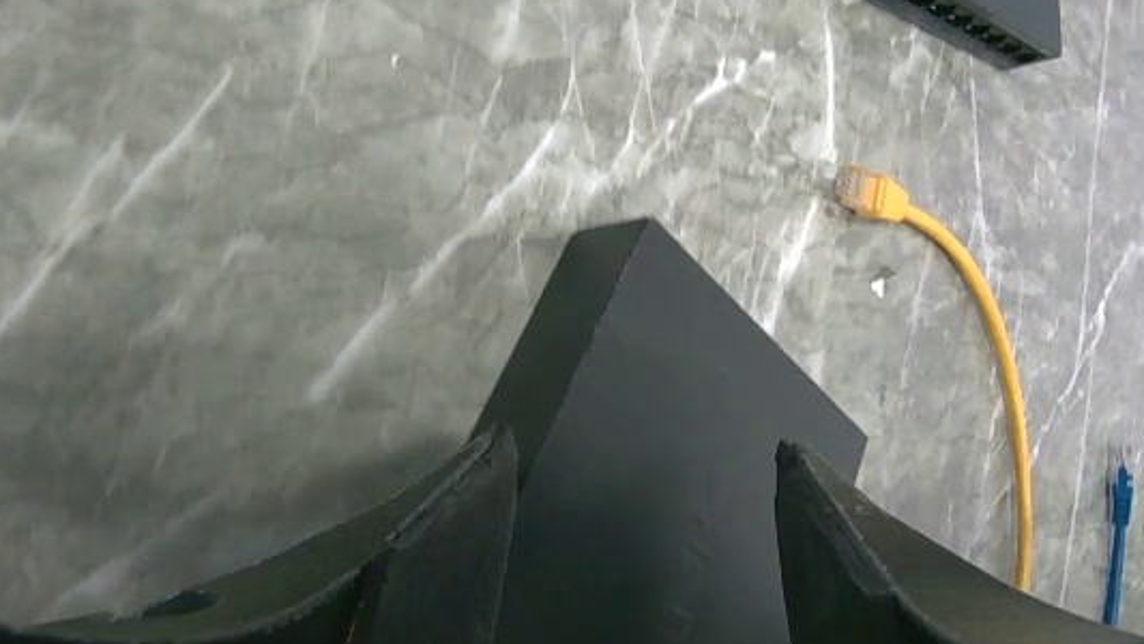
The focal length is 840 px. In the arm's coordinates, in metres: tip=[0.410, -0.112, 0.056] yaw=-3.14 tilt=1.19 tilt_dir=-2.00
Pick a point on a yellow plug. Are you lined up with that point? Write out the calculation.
Yellow plug: pixel (874, 194)
Spot straight below the gripper: (585, 454)
Gap right in the picture ≈ 0.128 m
Gap up in the picture ≈ 0.085 m
Picture right, in the arm's axes = (cos(yaw), sin(yaw)) = (cos(-3.14), sin(-3.14)) = (-1.000, -0.002)
Picture up, in the arm's axes = (-sin(yaw), cos(yaw)) = (0.002, -1.000)
Move = gap right * picture right + gap up * picture up = 0.128 * (-1.000, -0.002) + 0.085 * (0.002, -1.000) = (-0.128, -0.085) m
Target = tip + move = (0.410, -0.112) + (-0.128, -0.085) = (0.282, -0.197) m
Distance to move = sqrt((-0.128)^2 + (-0.085)^2) = 0.154 m
Lined up (within 0.02 m)? 0.154 >= 0.02, so no
